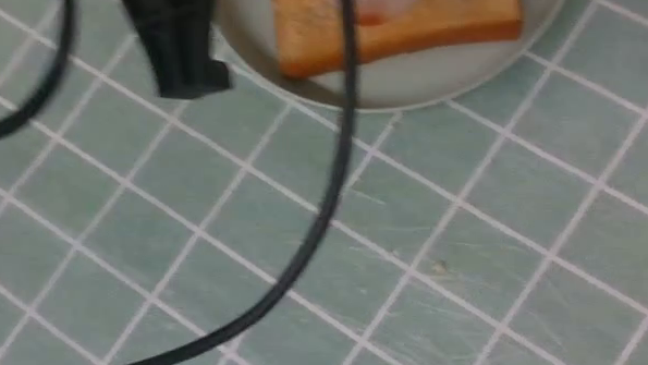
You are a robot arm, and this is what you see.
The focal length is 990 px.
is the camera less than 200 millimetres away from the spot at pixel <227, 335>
No.
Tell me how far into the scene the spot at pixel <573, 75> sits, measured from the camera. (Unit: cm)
47.6 centimetres.
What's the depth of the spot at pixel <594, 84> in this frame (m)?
0.473 metres.
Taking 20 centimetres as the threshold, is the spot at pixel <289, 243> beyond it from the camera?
Yes.
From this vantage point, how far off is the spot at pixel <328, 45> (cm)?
48.1 centimetres.
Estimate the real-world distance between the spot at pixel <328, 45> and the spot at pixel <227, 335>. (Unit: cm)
14.7 centimetres.
